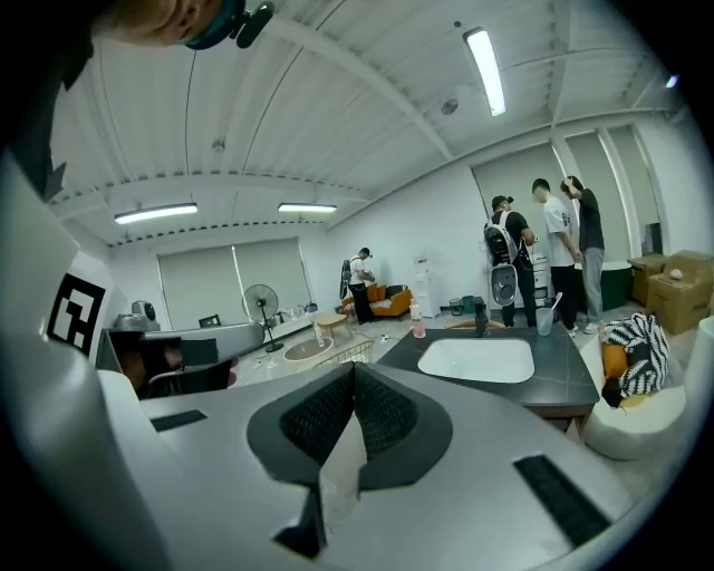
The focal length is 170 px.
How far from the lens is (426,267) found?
9.690 feet

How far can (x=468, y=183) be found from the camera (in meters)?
2.291

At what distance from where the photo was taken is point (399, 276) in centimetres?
363.2

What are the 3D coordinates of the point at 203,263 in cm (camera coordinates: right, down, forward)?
(-334.4, -40.4, 289.0)

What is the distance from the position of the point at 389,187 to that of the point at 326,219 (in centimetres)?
214.4

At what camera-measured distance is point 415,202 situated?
118.93 inches

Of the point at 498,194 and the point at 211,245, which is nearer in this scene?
the point at 498,194

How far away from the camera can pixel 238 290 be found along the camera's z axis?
3.363m

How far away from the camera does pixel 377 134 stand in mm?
1749

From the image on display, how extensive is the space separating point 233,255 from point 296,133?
306.9cm

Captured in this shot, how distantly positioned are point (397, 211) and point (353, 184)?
107.6cm

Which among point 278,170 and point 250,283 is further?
point 250,283

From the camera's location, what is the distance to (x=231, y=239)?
10.613ft

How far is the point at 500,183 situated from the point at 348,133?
8.005 ft

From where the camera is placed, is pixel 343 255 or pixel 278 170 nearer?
pixel 278 170

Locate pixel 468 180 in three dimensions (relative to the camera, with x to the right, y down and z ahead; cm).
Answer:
(186.1, -172.4, 227.2)

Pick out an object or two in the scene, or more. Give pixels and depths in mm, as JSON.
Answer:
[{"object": "basin", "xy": [475, 360], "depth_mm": 534}]

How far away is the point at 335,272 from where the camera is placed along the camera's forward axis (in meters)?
5.006
